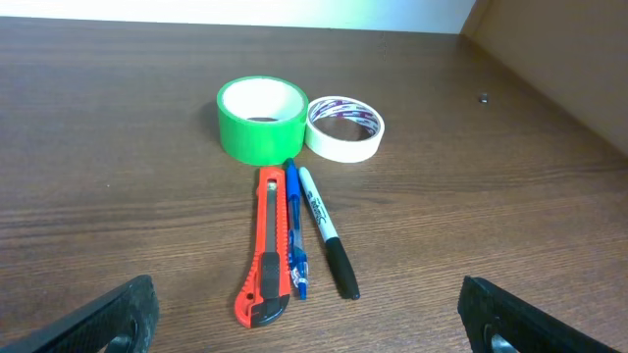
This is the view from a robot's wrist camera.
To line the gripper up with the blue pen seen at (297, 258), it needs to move 1.1 cm to the left.
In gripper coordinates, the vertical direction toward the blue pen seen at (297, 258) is down.
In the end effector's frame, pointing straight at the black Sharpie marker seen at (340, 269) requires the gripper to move down.
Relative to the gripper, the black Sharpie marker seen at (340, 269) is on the right.
